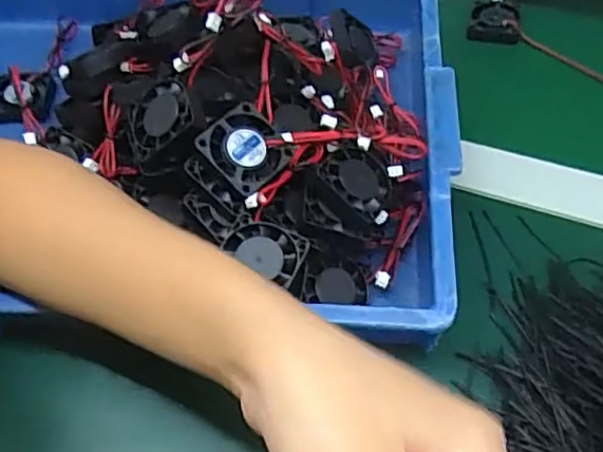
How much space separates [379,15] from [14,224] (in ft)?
1.04

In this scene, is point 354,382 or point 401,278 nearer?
point 354,382

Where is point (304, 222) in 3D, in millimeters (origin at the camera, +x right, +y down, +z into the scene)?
(2, -2, 335)

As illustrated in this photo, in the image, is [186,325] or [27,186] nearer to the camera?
[186,325]

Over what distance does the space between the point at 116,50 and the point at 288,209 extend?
174 millimetres

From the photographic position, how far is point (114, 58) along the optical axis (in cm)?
42.4

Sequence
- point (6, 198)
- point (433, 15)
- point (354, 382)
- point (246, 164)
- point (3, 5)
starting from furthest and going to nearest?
point (3, 5), point (433, 15), point (246, 164), point (6, 198), point (354, 382)

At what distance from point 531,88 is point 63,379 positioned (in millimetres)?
375

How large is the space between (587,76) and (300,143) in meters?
0.24

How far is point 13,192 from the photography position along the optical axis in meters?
0.30

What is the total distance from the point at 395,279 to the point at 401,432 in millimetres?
172

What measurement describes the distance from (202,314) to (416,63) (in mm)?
328

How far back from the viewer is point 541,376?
33.1cm

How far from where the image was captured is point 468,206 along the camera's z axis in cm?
41.2

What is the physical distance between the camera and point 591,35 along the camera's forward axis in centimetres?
54.8

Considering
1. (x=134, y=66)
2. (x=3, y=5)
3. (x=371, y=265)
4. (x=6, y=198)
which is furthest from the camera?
(x=3, y=5)

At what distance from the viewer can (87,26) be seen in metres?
0.53

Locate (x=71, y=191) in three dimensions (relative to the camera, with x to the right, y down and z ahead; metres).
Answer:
(-0.105, -0.016, 0.299)

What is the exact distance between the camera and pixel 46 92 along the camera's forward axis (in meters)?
0.49

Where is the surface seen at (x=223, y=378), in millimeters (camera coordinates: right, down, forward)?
(-29, 58, 247)

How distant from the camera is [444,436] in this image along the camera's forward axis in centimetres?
20.0

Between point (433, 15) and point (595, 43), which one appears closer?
point (433, 15)

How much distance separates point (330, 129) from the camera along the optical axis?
37.1 cm
